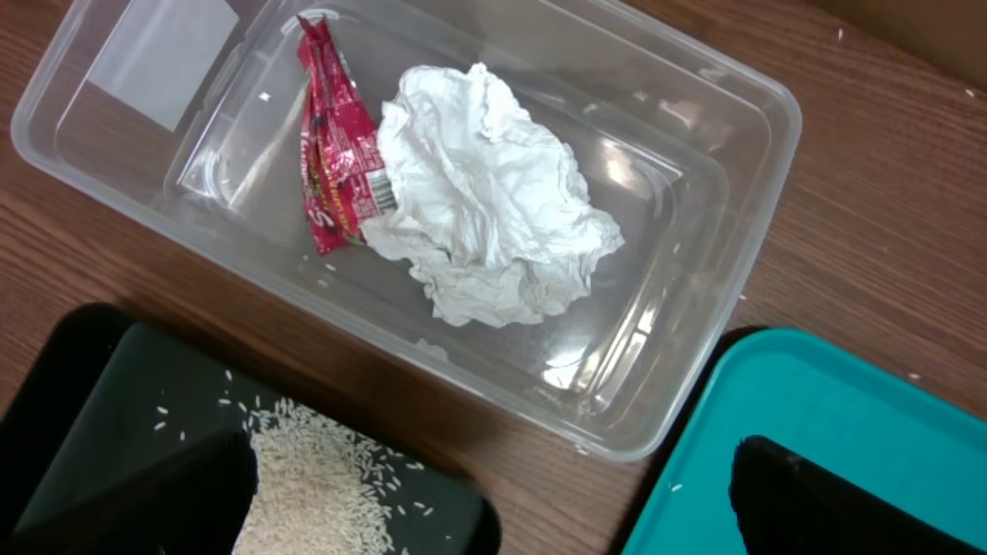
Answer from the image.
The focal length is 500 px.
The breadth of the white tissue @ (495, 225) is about 4.5 inches.
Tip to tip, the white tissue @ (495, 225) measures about 6.4 inches.
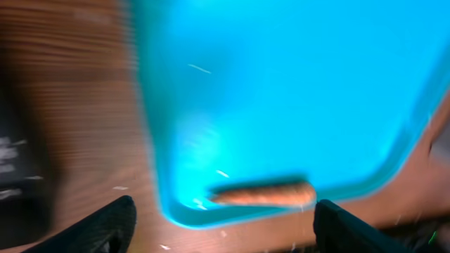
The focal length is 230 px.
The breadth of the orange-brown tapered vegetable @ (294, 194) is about 0.8 inches.
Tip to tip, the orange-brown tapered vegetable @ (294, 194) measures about 4.3 inches.
